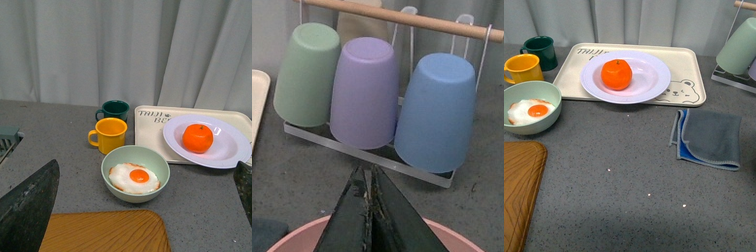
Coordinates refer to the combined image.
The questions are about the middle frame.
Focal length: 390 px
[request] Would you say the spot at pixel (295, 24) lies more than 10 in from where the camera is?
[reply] Yes
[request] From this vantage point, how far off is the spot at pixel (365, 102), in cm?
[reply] 40.1 cm
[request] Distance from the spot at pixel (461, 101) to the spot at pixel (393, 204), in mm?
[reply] 299 mm
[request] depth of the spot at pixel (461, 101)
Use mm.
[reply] 373 mm
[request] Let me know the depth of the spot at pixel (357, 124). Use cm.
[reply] 41.7 cm
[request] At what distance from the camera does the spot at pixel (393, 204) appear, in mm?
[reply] 86 mm
